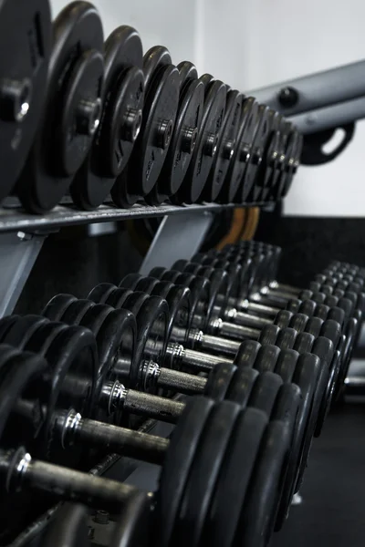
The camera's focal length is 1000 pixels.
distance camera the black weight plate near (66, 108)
Around 3.2 feet
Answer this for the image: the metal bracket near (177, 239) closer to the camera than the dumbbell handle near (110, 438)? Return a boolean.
False
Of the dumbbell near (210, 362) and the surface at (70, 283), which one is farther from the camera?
The surface at (70, 283)
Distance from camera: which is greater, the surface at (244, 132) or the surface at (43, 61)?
The surface at (244, 132)
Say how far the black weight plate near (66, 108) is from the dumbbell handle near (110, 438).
Around 1.1 feet
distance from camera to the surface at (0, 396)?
Around 3.0 feet
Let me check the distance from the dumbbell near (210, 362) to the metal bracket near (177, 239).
Around 1.9 feet
